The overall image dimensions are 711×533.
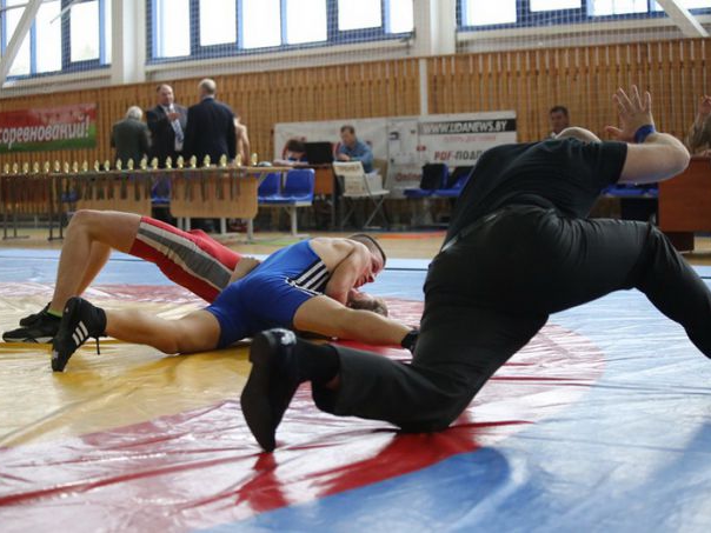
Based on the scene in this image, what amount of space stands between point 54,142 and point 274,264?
15.1 metres

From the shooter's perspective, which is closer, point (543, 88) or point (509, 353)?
point (509, 353)

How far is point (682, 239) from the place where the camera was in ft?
27.5

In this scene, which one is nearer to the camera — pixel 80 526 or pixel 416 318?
pixel 80 526

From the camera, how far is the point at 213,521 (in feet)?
5.44

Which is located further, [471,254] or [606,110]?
[606,110]

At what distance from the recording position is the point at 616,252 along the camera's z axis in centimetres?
234

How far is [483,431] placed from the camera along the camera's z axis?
2.23 m

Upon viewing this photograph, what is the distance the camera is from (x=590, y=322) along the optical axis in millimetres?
3974

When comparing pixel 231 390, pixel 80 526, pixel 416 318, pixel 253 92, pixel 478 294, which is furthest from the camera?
pixel 253 92

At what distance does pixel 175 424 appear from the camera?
2358 mm

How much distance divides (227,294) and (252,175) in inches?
271

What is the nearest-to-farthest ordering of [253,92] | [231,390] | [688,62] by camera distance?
[231,390] → [688,62] → [253,92]

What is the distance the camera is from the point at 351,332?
3252 millimetres

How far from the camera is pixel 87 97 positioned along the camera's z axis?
16687 mm

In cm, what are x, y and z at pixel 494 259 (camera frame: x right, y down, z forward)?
(32, -2, 223)

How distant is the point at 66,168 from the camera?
36.9 ft

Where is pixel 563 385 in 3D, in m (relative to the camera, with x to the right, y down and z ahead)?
(0.58, 0.33, 2.73)

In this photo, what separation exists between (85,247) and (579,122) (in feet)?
33.4

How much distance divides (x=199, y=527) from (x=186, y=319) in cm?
185

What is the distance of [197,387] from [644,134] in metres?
1.42

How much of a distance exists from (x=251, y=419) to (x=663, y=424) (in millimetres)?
960

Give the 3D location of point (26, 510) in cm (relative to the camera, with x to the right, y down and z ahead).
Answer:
(-58, 43, 173)
